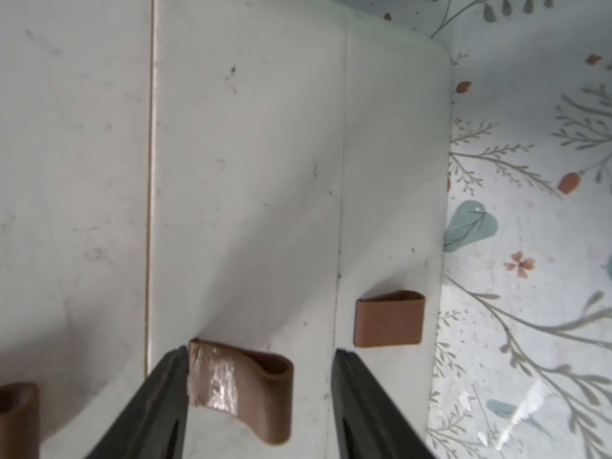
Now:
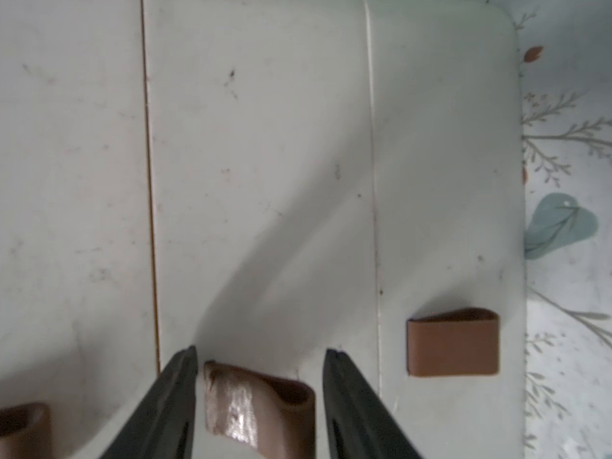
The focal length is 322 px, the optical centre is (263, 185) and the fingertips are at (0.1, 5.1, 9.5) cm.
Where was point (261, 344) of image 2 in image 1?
[240, 321]
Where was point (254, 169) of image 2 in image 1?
[246, 162]
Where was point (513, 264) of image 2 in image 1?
[435, 255]
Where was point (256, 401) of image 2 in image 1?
[238, 373]
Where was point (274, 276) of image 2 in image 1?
[256, 260]
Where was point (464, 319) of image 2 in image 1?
[399, 299]
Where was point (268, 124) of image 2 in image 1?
[261, 122]
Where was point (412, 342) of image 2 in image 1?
[359, 319]
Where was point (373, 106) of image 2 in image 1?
[347, 115]
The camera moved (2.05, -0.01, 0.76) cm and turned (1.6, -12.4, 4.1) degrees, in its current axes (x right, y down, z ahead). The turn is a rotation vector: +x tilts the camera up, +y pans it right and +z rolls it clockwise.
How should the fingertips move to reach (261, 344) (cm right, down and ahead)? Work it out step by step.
Match in image 1: (240, 321)
Lens distortion: small
With the camera's turn undone = (240, 321) rotated by (-1.6, 12.4, -4.1) degrees = (321, 332)
Parallax in x = 321 − 261 = 60 px
Pixels from centre = 321 − 263 = 58 px
Depth = (focal length × move right − pixels from centre × move ahead) / parallax = (322 × 2.05 − 58 × 0.76) / 60 = (660.1 − 44.08) / 60 = 616.02 / 60 = 10.3 cm
Right of the camera ≈ -0.1 cm
Down from the camera ≈ 4.7 cm
From the fingertips = (right, down, depth) − fingertips = (-0.1, 4.7, 10.3) − (0.1, 5.1, 9.5) = (-0.2, -0.4, 0.8) cm
Between the fingers? maybe
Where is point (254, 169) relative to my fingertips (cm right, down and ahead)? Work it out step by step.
Match in image 1: (246, 162)
Lens distortion: small
With the camera's turn undone = (246, 162) rotated by (-1.6, 12.4, -4.1) degrees = (315, 170)
Parallax in x = 315 − 254 = 61 px
Pixels from centre = 315 − 263 = 52 px
Depth = (focal length × move right − pixels from centre × move ahead) / parallax = (322 × 2.05 − 52 × 0.76) / 61 = (660.1 − 39.52) / 61 = 620.58 / 61 = 10.2 cm
Right of the camera = (x − centre x) × depth / focal length = (254 − 263) × 10.2 / 322 = -0.3 cm
Down from the camera = (y − centre y) × depth / focal length = (169 − 185) × 10.2 / 322 = -0.5 cm
From the fingertips = (right, down, depth) − fingertips = (-0.3, -0.5, 10.2) − (0.1, 5.1, 9.5) = (-0.4, -5.6, 0.7) cm
Between the fingers? no
